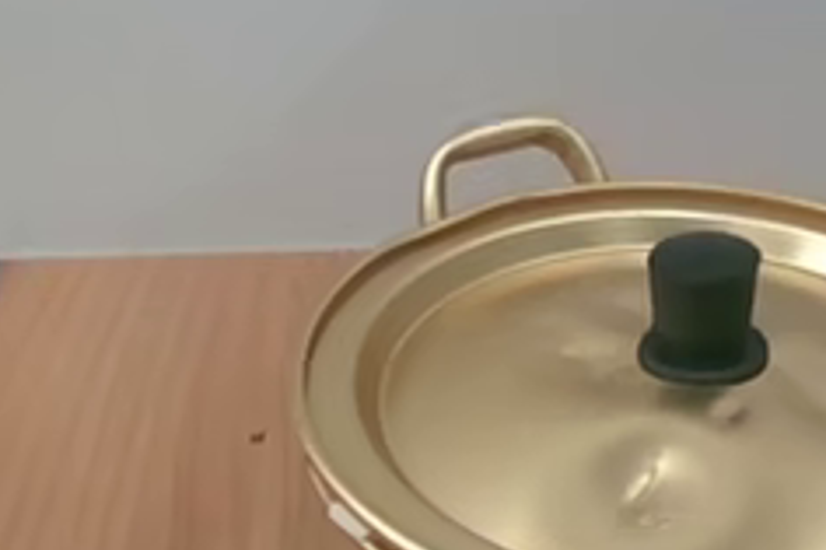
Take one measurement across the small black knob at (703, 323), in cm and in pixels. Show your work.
Real span ≈ 3.1 cm
Opposite edges: (703, 232), (703, 383)
Apparent span = 383 − 232 = 151 px
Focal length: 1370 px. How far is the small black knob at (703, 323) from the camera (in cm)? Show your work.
Distance = focal length × real span ÷ apparent span = 1370 × 3.1 ÷ 151 = 28.1 cm
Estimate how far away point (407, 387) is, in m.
0.296
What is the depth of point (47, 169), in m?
0.480
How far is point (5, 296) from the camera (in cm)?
47.1
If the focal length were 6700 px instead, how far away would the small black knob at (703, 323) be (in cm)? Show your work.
Distance = focal length × real span ÷ apparent span = 6700 × 3.1 ÷ 151 = 137.5 cm
